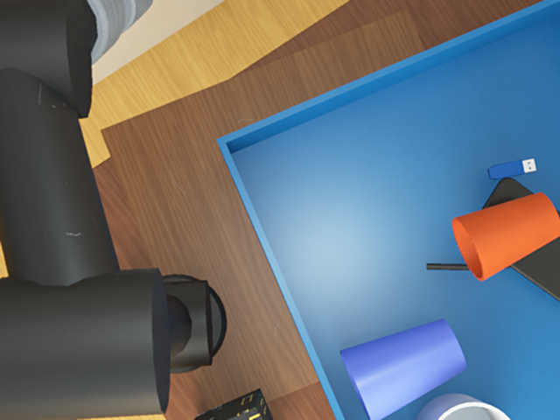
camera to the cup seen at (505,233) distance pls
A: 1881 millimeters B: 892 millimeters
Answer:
B: 892 millimeters
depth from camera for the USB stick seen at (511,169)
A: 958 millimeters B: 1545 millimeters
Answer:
A: 958 millimeters
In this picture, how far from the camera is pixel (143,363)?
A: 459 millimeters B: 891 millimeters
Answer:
A: 459 millimeters
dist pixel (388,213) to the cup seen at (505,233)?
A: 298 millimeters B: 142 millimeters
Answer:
B: 142 millimeters
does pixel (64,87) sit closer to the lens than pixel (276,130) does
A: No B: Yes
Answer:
B: Yes
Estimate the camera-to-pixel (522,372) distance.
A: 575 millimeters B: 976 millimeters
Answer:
B: 976 millimeters
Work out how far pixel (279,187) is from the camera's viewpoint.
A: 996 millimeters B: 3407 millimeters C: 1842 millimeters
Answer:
A: 996 millimeters
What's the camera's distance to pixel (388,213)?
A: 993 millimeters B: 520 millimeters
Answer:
A: 993 millimeters
